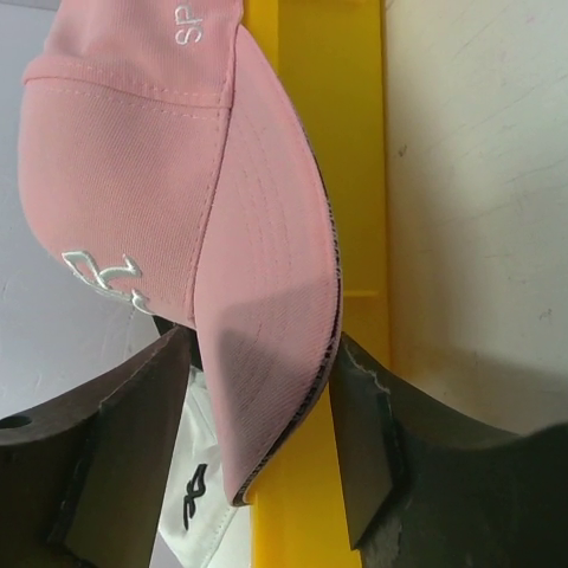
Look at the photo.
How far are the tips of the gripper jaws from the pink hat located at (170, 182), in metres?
0.067
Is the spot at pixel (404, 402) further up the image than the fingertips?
Nope
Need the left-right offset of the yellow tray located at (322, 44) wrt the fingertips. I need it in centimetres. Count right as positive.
+2.3
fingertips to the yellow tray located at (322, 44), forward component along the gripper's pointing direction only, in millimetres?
110
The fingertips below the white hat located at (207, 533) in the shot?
Nope
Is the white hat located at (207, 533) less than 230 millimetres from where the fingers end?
Yep
